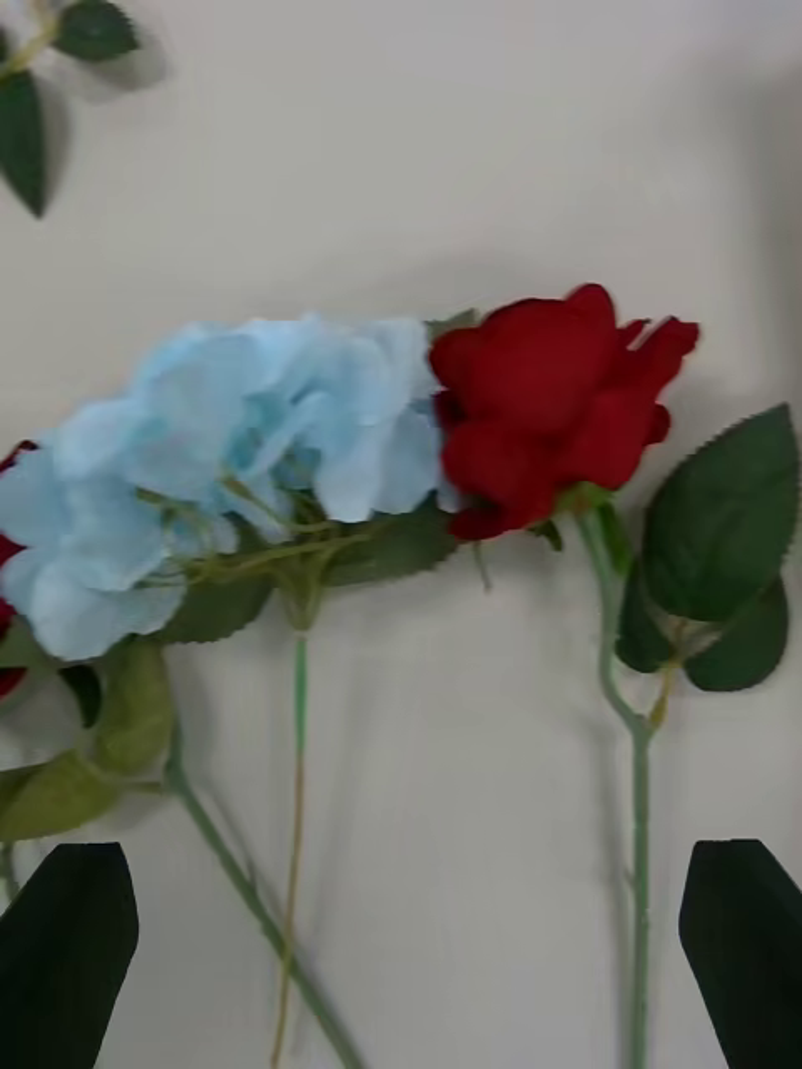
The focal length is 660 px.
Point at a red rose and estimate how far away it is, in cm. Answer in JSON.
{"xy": [522, 406], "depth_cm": 18.2}
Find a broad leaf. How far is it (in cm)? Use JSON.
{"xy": [730, 518], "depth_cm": 20.4}
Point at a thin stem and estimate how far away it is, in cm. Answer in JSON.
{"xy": [301, 673], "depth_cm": 25.9}
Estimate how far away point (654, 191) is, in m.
0.230
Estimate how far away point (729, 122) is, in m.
0.223
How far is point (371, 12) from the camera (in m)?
0.249
